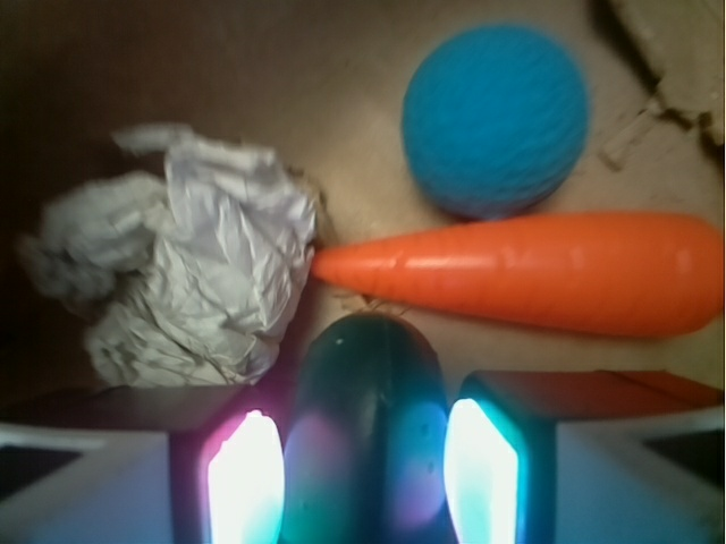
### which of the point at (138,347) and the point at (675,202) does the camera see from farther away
the point at (675,202)

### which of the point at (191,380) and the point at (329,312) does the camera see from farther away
the point at (329,312)

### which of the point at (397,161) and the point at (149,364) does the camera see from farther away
the point at (397,161)

